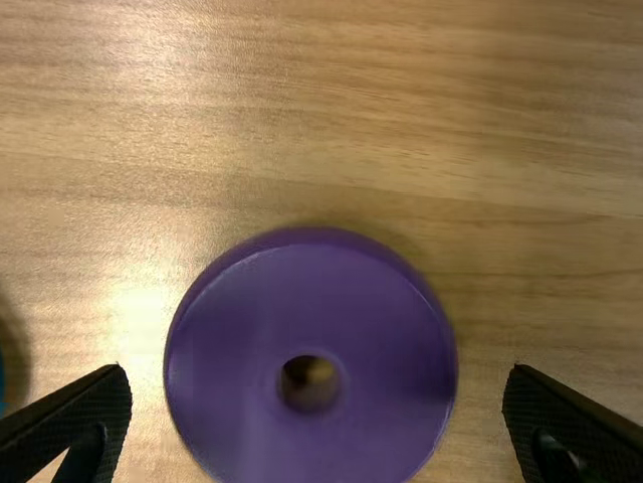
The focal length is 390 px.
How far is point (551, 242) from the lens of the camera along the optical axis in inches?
4.30

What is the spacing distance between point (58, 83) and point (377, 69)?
0.087m

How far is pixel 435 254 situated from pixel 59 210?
0.108 m

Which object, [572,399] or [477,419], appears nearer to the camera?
[572,399]

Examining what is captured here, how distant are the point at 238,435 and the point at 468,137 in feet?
0.323

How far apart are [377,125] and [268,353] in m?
0.066

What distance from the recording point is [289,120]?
0.349ft

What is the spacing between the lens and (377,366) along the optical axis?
94 mm

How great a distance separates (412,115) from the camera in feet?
0.346

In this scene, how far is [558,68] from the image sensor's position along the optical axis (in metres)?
0.103

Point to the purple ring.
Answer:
(382,333)

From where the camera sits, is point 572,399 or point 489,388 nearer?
point 572,399

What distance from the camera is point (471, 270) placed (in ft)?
0.363

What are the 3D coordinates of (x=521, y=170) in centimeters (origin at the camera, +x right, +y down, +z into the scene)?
(5.7, -2.0, 10.7)

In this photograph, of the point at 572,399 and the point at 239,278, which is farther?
the point at 239,278

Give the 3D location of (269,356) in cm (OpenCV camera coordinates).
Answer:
(-1.1, 2.7, 9.3)

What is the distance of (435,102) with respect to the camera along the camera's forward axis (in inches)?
4.13

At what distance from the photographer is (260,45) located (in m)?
0.104
